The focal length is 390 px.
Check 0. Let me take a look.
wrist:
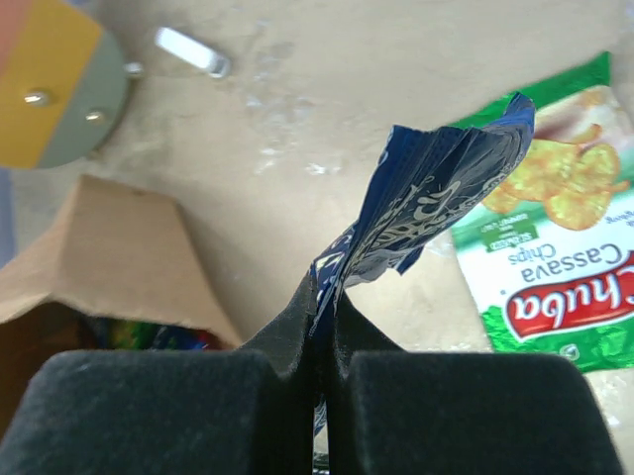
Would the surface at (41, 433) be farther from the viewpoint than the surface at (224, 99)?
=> no
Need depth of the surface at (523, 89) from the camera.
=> 0.381 m
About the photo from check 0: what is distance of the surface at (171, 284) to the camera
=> 0.368 m
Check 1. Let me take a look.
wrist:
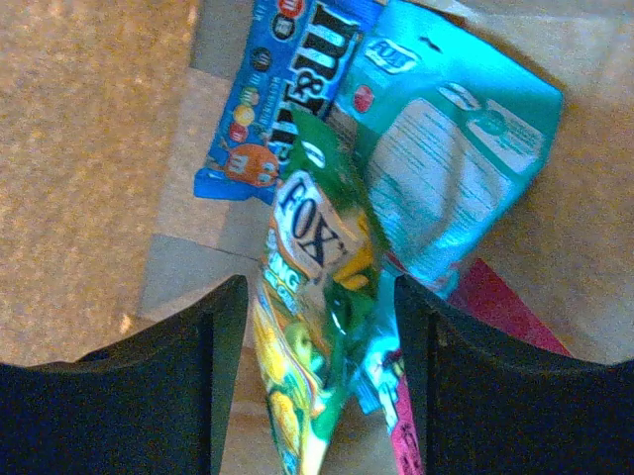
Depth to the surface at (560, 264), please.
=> 0.163 m
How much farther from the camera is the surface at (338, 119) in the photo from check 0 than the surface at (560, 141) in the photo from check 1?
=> 0.309 m
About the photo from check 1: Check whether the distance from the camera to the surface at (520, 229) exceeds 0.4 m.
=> no
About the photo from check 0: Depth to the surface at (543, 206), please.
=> 0.375 m
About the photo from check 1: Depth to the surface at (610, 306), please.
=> 0.150 m
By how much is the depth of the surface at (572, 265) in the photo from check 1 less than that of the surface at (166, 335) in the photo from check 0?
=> 0.312 m
